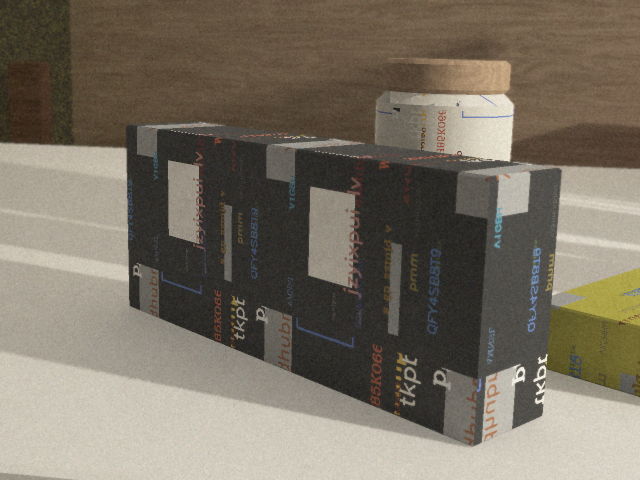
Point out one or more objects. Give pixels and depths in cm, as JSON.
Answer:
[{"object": "box", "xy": [353, 265], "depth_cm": 31.4}]

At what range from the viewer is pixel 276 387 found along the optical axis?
33.2 centimetres

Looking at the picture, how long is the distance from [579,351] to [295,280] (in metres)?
0.112

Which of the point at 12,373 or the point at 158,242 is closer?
the point at 12,373

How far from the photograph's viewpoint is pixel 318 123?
335.2cm

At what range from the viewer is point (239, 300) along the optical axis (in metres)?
0.365

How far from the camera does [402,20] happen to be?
123.85 inches

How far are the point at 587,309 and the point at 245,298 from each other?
0.133 m

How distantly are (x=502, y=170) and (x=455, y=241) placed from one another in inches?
1.05

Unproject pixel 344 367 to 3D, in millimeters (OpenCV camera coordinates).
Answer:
(9, 45, 324)

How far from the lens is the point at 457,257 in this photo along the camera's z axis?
0.280 metres

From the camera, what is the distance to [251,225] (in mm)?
354

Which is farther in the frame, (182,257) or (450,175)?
(182,257)

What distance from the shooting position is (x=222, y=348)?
0.374 metres

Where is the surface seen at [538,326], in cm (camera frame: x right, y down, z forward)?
(7.2, 2.8, 29.9)

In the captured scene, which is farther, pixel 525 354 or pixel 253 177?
pixel 253 177

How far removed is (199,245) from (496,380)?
0.485 ft

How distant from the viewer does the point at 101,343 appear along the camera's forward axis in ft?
1.235
